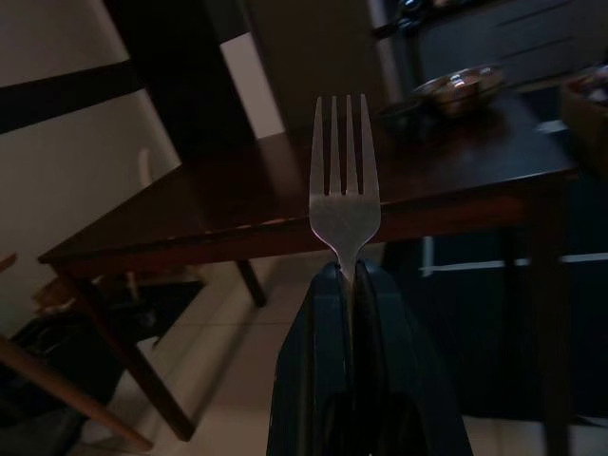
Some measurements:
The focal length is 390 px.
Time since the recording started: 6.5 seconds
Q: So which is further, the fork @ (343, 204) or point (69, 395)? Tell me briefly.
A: Of the fork @ (343, 204) and point (69, 395), the one farther from the camera is point (69, 395).
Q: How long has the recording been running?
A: 6.5 seconds
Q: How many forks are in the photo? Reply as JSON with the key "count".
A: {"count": 1}
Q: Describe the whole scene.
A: A metal fork is held upright by a dark gripper in a dimly lit room. Behind it is a dark wooden table with a shiny metal bowl or pan on top, standing on a pale floor. The background is somewhat blurry, and the view is tilted.
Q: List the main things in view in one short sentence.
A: A fork, a dark gripper, a wooden table, a shiny metal bowl or pan and a pale tiled floor are in view.
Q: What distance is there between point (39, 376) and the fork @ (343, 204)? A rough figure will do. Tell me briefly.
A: The Euclidean distance from point (39, 376) to the fork @ (343, 204) measures 112cm.
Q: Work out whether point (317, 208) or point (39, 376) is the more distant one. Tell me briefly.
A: Given point (317, 208) and point (39, 376), the farther one from the lens is point (39, 376).
